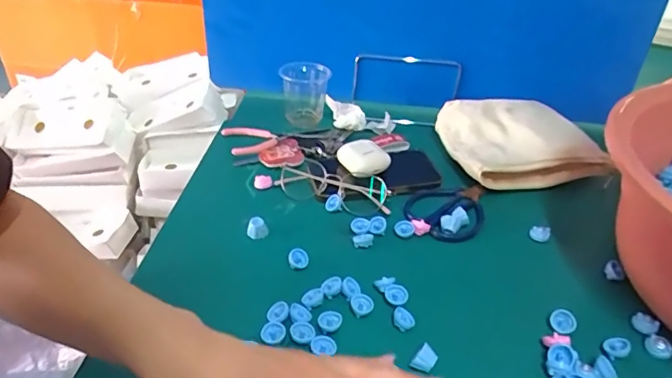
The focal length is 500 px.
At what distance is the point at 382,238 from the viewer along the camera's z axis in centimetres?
49.4

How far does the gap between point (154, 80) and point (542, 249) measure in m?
0.775

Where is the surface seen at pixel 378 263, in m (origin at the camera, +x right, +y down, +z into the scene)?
(0.039, 0.069, 0.463)

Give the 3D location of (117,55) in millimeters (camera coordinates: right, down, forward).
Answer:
(-533, -326, 1219)

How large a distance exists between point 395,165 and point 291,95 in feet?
0.632

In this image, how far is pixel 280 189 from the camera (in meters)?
0.541

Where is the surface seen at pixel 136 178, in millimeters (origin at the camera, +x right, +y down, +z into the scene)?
(-343, -17, 857)

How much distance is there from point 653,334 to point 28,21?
1428mm

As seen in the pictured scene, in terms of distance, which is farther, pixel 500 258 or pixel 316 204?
pixel 316 204

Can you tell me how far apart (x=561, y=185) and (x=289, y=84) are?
359mm

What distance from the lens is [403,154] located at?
23.63 inches

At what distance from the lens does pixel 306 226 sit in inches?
20.04

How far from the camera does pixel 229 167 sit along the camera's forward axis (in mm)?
581

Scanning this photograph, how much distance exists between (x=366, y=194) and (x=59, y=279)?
0.307 m

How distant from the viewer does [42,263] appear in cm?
32.7

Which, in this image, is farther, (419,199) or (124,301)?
(419,199)

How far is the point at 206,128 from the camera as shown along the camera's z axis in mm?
849

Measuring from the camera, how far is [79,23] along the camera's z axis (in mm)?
1228

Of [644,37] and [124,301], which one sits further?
[644,37]

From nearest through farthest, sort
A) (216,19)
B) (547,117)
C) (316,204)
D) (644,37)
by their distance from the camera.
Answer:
(316,204), (547,117), (216,19), (644,37)

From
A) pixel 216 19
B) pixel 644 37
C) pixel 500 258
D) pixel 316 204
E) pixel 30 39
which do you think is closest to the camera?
pixel 500 258

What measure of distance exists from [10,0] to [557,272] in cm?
139.6

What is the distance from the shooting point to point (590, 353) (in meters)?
0.393
